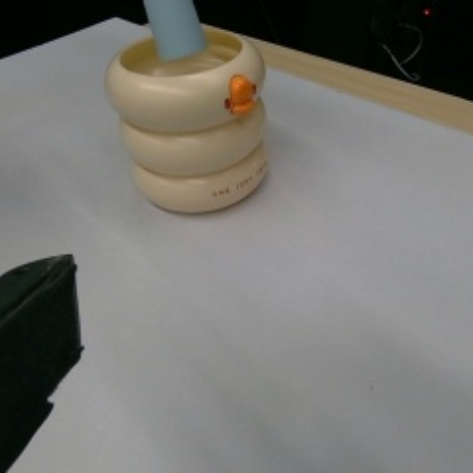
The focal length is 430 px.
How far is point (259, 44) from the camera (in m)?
0.581
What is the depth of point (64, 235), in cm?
30.2
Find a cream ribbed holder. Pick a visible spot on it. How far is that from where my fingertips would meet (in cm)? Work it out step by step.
Where the fingertips would meet: pixel (277, 261), depth ≈ 11.2 cm
Cream ribbed holder: pixel (188, 103), depth ≈ 24.5 cm
Forward = object depth - fingertip depth = 24.5 - 11.2 = 13.3 cm
Right of the fingertips ≈ -4.1 cm
Down from the fingertips ≈ -8.3 cm
Straight-line distance = sqrt(forward^2 + right^2 + down^2) = sqrt(13.3^2 + (-4.1)^2 + (-8.3)^2) = 16.2 cm
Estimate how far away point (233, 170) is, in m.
0.287
